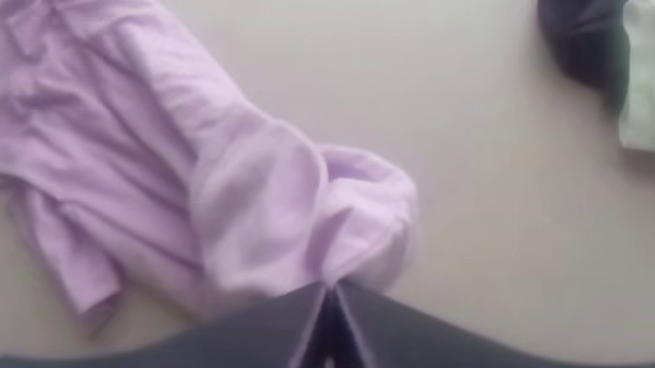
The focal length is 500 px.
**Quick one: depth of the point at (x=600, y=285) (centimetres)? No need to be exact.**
Maybe 26cm.

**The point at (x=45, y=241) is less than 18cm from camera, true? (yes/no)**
no

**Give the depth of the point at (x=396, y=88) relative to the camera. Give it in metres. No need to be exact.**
0.33m, roughly.

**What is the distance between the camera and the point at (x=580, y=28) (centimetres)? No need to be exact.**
The point at (x=580, y=28) sits about 27cm away.

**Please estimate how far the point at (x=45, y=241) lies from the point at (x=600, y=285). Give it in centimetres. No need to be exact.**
I get 39cm.

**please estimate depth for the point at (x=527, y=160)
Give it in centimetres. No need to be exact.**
About 29cm.

